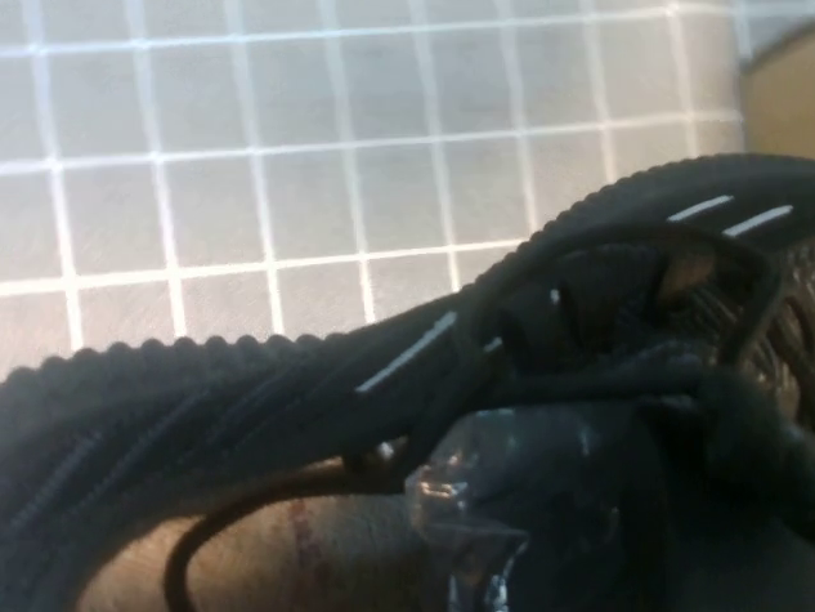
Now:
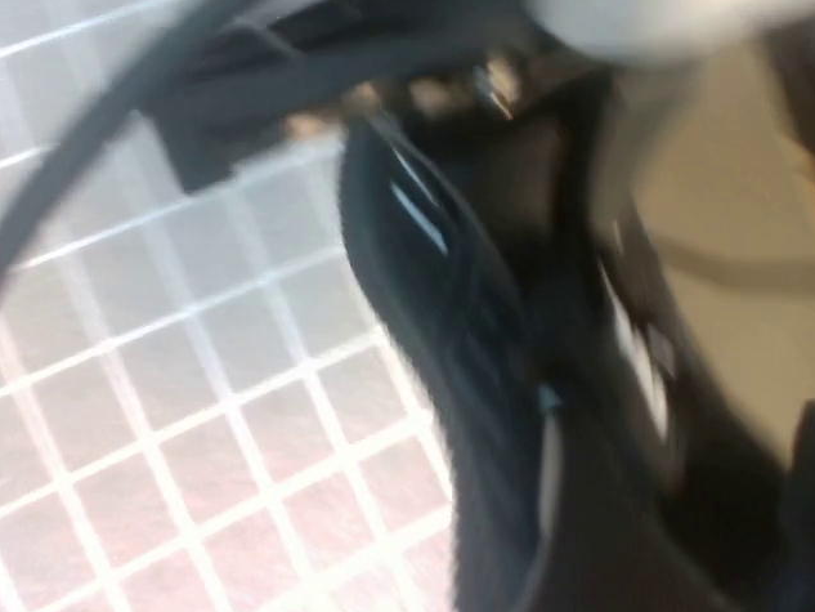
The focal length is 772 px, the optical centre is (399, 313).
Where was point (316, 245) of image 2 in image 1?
[429, 246]
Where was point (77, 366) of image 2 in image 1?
[139, 290]
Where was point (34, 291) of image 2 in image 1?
[121, 196]
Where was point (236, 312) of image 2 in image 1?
[323, 289]
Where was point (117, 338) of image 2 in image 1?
[191, 274]
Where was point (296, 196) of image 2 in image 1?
[426, 188]
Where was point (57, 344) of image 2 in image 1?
[126, 260]
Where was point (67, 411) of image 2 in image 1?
[112, 335]
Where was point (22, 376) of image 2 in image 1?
[77, 282]
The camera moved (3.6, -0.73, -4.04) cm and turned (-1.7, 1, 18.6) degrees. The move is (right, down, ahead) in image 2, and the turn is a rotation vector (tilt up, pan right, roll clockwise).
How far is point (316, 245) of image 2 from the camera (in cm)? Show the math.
Same point in image 1: (429, 246)
Lens distortion: small
With the camera's turn undone = (429, 246) rotated by (1.7, -1, -18.6) degrees = (389, 219)
Disparity in x = 389 - 316 = 73 px
Pixels from centre = 389 - 399 = -10 px
Depth = (focal length × move right - pixels from centre × move ahead) / disparity = (772 × 3.6 - (-10) × (-4.04)) / 73 = (2779.2 - 40.4) / 73 = 2738.8 / 73 = 37.5 cm
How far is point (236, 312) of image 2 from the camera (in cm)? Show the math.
Same point in image 1: (323, 289)
Lens distortion: small
With the camera's turn undone = (323, 289) rotated by (1.7, -1, -18.6) degrees = (302, 294)
Disparity in x = 302 - 236 = 66 px
Pixels from centre = 302 - 399 = -97 px
Depth = (focal length × move right - pixels from centre × move ahead) / disparity = (772 × 3.6 - (-97) × (-4.04)) / 66 = (2779.2 - 391.88) / 66 = 2387.32 / 66 = 36.2 cm
